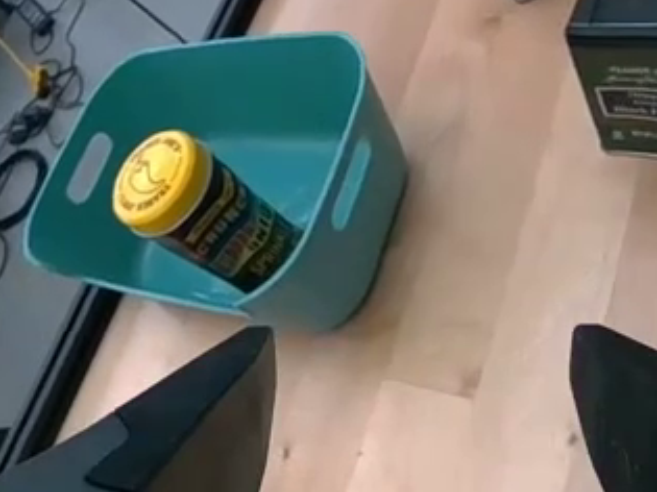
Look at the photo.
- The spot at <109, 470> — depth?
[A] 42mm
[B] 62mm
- [B]
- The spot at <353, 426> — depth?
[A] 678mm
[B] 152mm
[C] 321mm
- [C]
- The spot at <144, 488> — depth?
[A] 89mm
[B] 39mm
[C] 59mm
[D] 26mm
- [C]
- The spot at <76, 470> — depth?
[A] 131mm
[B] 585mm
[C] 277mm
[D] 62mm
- [D]
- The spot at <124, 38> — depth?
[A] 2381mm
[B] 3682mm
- [A]
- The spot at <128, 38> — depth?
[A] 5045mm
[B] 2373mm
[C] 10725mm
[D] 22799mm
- [B]
